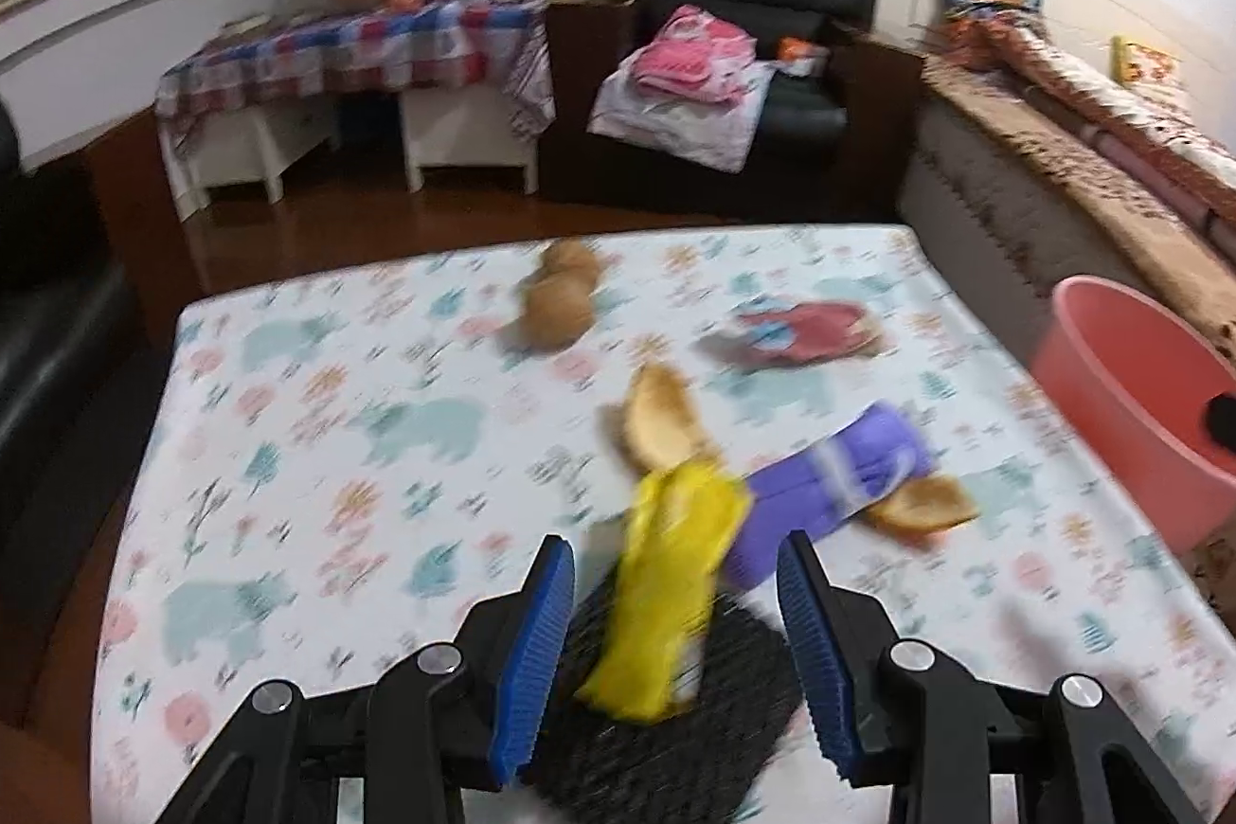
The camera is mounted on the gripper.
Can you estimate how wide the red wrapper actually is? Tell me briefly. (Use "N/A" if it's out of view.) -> Just about 3.3 centimetres.
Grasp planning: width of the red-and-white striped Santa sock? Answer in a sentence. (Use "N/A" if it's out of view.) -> N/A
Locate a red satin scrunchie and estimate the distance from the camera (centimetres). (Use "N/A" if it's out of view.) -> N/A
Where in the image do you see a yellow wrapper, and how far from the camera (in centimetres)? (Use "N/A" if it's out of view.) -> <667, 595>, 16.6 centimetres
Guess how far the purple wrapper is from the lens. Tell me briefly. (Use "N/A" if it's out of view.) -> Approximately 21.5 centimetres.
